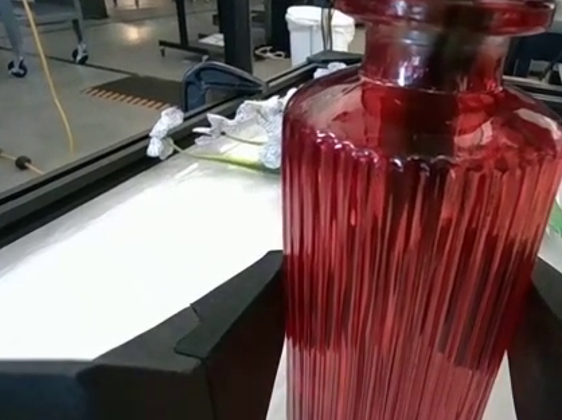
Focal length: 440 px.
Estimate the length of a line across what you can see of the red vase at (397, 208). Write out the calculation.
Physical span ≈ 4.9 cm
Endpoints: (283, 208), (550, 208)
Span in the image = 550 - 283 = 267 px
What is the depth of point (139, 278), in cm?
20.2
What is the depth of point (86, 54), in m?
3.560
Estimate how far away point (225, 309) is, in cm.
7.4
